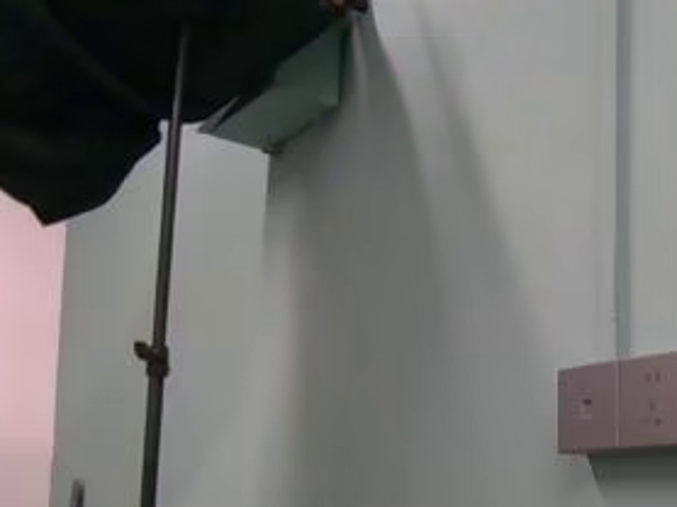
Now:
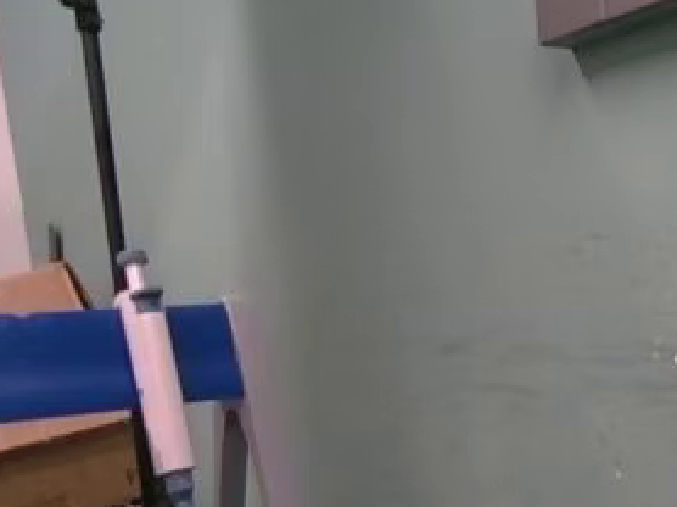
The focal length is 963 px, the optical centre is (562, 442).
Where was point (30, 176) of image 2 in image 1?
[66, 433]
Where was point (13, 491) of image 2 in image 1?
out of view
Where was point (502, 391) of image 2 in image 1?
out of view
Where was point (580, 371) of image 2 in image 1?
out of view
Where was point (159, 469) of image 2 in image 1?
out of view
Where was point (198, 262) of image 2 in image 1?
out of view
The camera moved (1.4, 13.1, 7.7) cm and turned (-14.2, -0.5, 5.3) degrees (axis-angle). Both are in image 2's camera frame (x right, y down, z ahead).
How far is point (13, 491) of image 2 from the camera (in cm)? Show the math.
Same point in image 1: out of view, so can't triangulate
Estimated depth ≈ 169.2 cm
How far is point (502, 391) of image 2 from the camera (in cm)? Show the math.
Same point in image 1: out of view, so can't triangulate
Estimated depth ≈ 104.5 cm
